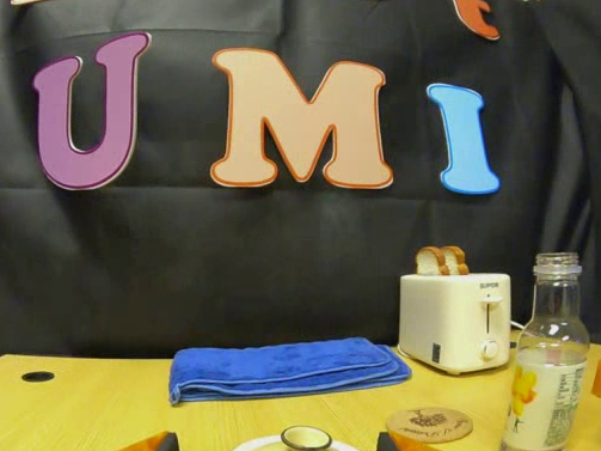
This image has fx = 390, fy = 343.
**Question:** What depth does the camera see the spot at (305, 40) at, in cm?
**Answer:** 72.9 cm.

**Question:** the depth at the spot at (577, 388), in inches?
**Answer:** 8.1 in.

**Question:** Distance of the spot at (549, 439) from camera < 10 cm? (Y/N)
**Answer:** N.

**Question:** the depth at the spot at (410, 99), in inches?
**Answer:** 29.6 in.

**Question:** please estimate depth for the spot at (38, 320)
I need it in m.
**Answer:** 0.583 m.

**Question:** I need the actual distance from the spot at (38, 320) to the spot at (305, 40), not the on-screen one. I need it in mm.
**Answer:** 833 mm.

